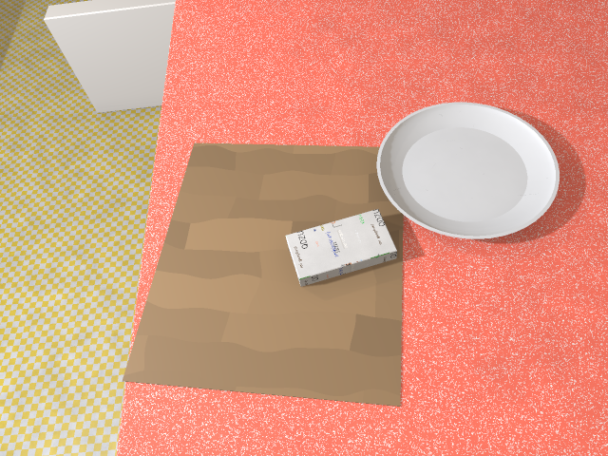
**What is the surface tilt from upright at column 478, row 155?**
About 90°

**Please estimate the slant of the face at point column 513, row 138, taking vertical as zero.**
About 68°

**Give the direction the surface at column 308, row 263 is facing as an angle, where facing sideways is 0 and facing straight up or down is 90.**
About 90°

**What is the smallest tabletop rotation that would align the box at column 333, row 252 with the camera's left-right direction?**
About 16°

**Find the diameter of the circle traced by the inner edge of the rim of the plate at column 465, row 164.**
About 21.5 cm

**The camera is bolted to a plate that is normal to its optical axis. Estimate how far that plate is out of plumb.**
About 56°

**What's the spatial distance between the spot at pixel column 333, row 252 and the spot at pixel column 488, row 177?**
About 22.8 cm

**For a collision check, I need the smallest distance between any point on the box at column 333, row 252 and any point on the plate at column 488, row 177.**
About 1.8 cm

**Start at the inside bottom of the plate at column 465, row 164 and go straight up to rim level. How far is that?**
About 1.5 cm

